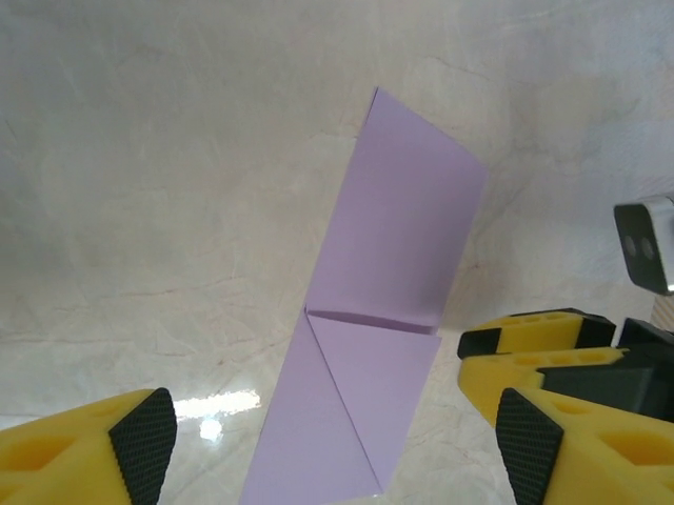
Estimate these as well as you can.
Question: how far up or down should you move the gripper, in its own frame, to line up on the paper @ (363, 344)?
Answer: 5.9 centimetres down

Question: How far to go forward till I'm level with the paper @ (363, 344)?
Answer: 9.8 centimetres

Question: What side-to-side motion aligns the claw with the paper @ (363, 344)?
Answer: 1.6 centimetres right

